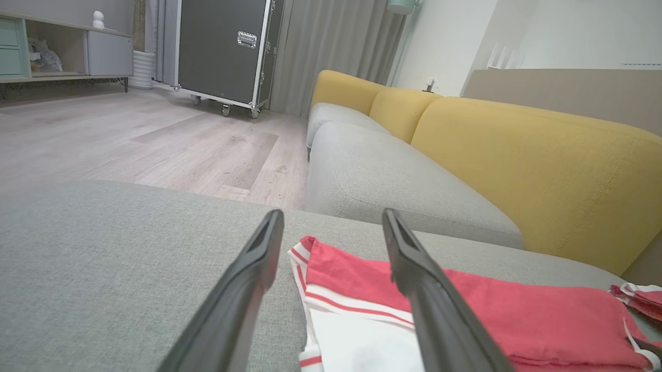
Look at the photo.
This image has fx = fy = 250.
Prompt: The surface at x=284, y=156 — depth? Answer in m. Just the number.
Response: 1.77

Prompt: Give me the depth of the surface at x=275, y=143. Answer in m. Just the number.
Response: 2.00

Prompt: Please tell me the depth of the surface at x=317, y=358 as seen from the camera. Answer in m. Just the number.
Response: 0.16

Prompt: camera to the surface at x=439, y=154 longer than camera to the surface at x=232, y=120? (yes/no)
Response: No.

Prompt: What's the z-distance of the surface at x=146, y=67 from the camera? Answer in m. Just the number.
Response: 2.47

